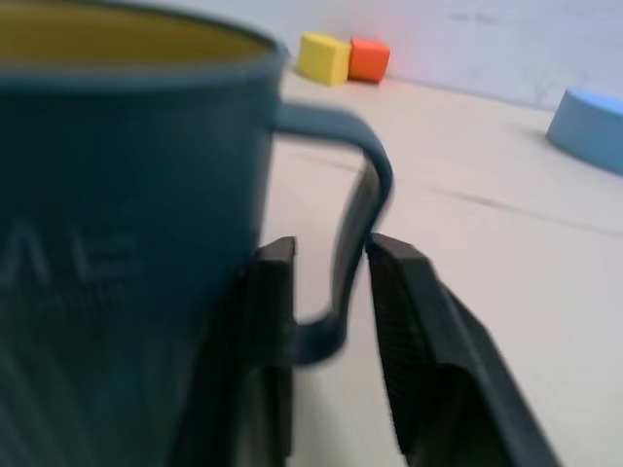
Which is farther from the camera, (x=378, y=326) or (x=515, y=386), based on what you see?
(x=378, y=326)

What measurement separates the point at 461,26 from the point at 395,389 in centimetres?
65.4

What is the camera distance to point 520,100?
2.005 feet

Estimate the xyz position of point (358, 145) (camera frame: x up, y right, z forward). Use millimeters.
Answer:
(19, 11, 81)

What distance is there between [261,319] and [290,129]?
0.038 metres

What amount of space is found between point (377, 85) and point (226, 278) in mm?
583

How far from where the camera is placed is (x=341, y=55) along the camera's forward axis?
0.511 metres

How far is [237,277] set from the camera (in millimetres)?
76

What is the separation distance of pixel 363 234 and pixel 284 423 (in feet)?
0.152

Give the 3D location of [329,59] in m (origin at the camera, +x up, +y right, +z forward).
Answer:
(0.231, 0.031, 0.508)

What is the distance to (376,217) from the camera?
9.1 cm

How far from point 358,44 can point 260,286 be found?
549mm

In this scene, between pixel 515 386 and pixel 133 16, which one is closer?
pixel 515 386

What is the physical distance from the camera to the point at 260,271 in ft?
0.229

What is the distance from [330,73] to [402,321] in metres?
0.506

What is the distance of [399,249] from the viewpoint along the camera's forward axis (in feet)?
0.269

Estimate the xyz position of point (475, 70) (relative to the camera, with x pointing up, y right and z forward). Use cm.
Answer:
(25.9, 26.9, 60.5)

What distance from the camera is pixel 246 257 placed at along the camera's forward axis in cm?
7.8

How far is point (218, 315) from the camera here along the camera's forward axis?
0.213 feet

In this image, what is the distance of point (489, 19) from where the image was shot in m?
0.568
